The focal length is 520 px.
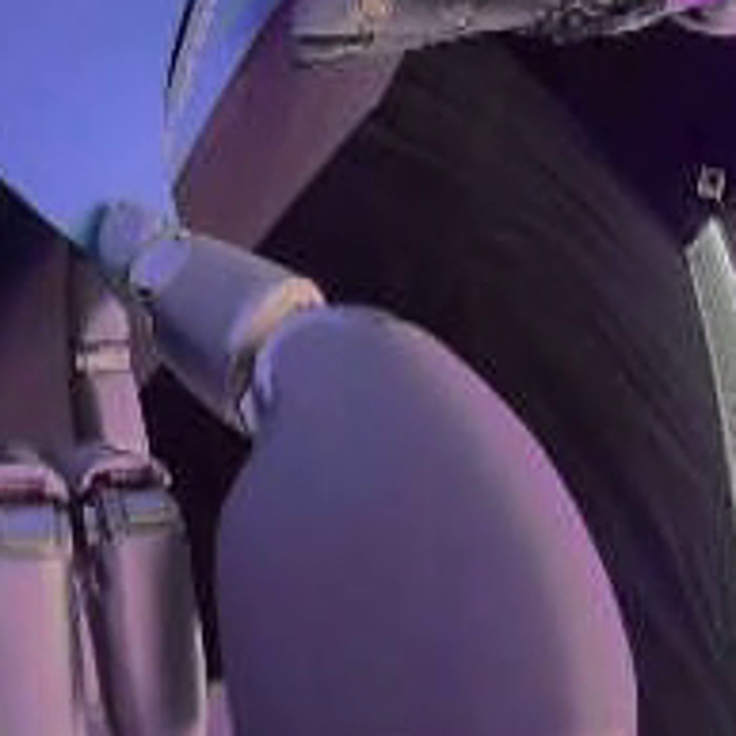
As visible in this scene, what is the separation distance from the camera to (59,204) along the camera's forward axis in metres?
0.11

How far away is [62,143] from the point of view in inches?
4.03

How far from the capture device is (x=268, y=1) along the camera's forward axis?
190 millimetres

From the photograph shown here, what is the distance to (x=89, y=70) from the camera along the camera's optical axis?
0.10 meters

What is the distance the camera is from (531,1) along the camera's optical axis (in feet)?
0.61

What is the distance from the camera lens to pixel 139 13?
108 millimetres

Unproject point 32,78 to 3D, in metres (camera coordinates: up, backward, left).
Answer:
(0.048, -0.081, 0.063)

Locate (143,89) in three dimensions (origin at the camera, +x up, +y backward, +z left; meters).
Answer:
(0.065, -0.128, 0.060)

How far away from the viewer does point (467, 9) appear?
0.636ft

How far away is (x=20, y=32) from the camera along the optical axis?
72mm

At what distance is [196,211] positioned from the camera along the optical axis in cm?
25.1
